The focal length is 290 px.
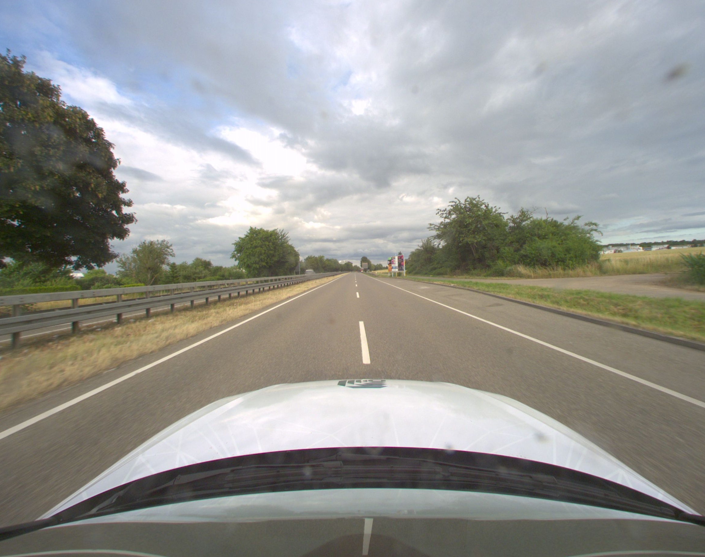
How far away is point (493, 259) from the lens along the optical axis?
32072 millimetres

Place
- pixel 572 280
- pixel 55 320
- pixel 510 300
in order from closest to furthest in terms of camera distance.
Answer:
pixel 55 320
pixel 510 300
pixel 572 280

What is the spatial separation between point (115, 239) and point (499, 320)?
23.9 meters

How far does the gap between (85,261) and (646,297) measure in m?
29.0

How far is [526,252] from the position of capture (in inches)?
1037

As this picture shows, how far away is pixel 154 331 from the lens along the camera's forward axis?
7.38m

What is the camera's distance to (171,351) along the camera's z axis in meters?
5.84

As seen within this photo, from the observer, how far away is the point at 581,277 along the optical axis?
19721mm

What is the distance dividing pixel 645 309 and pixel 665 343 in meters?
4.16

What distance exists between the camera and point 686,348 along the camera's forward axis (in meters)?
4.97

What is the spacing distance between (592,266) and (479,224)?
12920mm

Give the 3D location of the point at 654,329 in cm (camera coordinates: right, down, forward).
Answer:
(627, 104, 602)

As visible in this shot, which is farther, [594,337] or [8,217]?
[8,217]

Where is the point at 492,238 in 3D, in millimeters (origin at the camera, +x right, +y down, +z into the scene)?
(16176, -4601, 33351)

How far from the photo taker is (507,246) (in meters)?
29.7

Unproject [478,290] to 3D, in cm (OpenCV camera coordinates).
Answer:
(738, 65, 1708)

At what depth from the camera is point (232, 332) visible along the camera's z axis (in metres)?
7.53

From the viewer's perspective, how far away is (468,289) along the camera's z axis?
62.2 ft

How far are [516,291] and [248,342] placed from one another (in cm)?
1345

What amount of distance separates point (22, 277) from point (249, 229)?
32119mm

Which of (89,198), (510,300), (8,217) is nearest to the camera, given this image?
(510,300)

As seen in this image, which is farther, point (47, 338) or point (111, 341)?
point (47, 338)

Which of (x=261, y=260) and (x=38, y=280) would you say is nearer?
(x=38, y=280)
